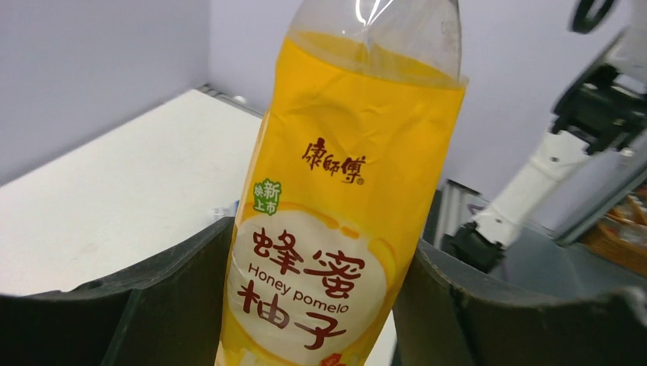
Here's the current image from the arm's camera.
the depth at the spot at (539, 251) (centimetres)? 76.0 cm
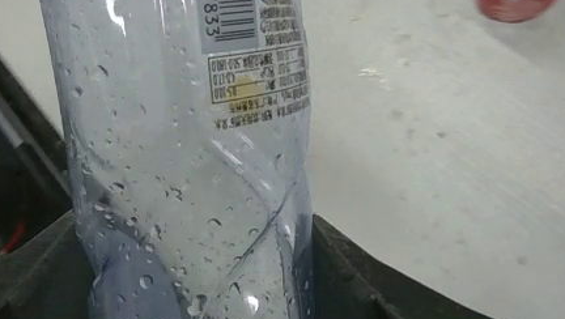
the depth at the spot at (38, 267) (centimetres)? 9.4 cm
